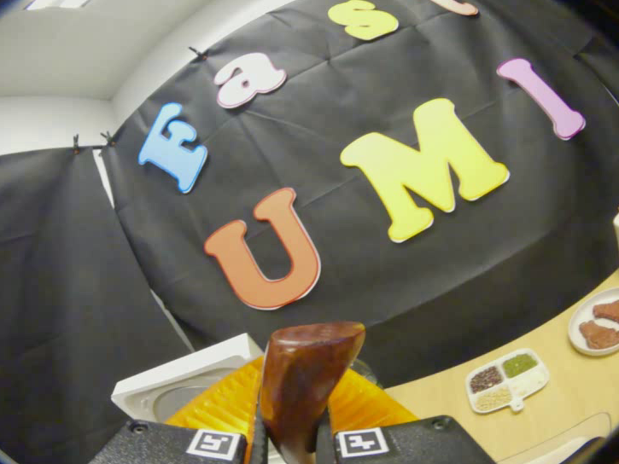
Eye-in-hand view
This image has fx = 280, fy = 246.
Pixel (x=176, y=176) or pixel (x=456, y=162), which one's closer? pixel (x=456, y=162)
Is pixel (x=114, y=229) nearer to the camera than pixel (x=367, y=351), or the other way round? pixel (x=367, y=351)
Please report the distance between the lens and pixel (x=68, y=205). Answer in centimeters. 68.2
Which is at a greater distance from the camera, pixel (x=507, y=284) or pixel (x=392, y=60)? pixel (x=392, y=60)
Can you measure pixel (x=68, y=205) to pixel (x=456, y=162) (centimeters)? 120.4
